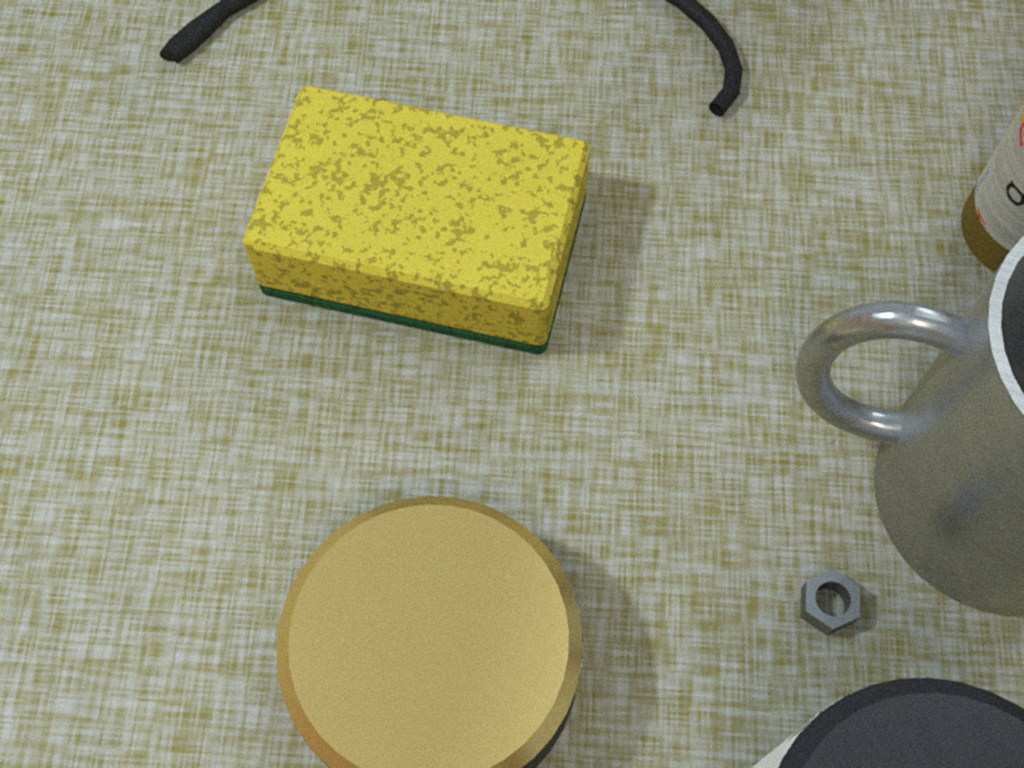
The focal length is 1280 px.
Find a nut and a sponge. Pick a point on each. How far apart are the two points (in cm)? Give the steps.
Nut: pixel (840, 588), depth ≈ 38.6 cm
Sponge: pixel (419, 218), depth ≈ 40.5 cm
Offset across the image ≈ 17.2 cm
Depth offset = 40.5 − 38.6 = 1.9 cm
Total distance = √(offset across the image² + depth offset²) = √(17.2² + 1.9²) = 17.3 cm
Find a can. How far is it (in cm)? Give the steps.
Pixel: (430, 641)
Edges: (278, 632), (581, 632)
Size in pixels = 581 − 278 = 303 px
True size ≈ 8.4 cm
Distance = focal length × true size ÷ size in pixels = 1280 × 8.4 ÷ 303 = 35.5 cm
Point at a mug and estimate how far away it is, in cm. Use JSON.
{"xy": [944, 436], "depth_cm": 34.0}
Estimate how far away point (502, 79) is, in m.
0.470
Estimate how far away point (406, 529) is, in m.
0.363
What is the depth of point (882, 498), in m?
0.396
